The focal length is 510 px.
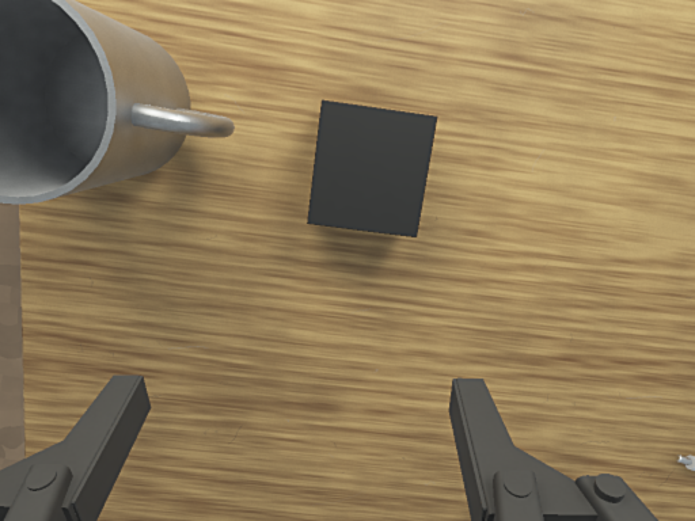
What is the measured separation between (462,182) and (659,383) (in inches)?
8.27

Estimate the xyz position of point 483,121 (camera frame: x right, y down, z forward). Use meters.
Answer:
(0.085, -0.087, 0.320)

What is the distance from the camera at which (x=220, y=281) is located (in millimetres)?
341

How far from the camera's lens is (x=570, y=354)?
0.363 meters

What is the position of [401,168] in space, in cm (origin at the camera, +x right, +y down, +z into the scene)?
(2.9, -5.0, 28.1)

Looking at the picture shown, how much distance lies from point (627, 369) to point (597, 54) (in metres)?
0.216

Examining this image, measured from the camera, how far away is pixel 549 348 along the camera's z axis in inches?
14.23

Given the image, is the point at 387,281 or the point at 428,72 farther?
the point at 387,281

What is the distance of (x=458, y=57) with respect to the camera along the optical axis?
0.310 m

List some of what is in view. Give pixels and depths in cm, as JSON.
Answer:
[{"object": "block", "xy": [371, 168], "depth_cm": 28.1}, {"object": "mug", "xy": [73, 102], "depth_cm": 30.5}]

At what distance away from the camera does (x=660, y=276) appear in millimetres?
351

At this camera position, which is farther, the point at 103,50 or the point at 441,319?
the point at 441,319

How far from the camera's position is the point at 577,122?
32.3 cm

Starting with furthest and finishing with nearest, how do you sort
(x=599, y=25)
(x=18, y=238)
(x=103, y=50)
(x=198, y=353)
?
(x=18, y=238)
(x=198, y=353)
(x=599, y=25)
(x=103, y=50)

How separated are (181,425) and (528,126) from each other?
12.24 inches

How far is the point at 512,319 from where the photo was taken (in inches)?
13.97

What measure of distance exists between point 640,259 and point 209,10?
31.7 cm

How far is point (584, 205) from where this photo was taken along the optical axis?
336mm
